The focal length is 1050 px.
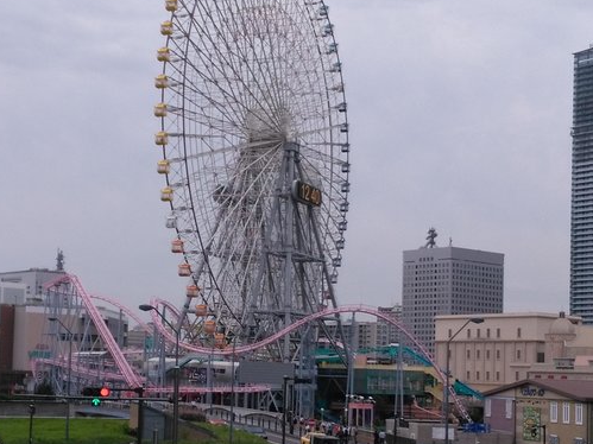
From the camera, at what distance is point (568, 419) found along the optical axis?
3154 inches

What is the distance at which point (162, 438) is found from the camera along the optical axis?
74.6 metres

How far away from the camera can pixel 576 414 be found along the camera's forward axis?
79431 mm

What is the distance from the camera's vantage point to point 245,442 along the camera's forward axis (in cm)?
7841

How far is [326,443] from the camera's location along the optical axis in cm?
7235
